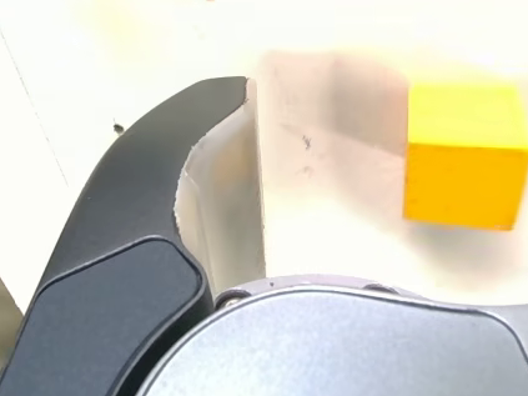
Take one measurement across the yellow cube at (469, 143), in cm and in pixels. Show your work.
Actual size ~ 5.4 cm
Opposite edges: (466, 225), (472, 85)
Apparent size = sqrt((472 - 466)**2 + (225 - 85)**2) = 140 px
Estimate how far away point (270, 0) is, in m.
0.197
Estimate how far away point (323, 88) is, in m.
0.214
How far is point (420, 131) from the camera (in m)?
0.175
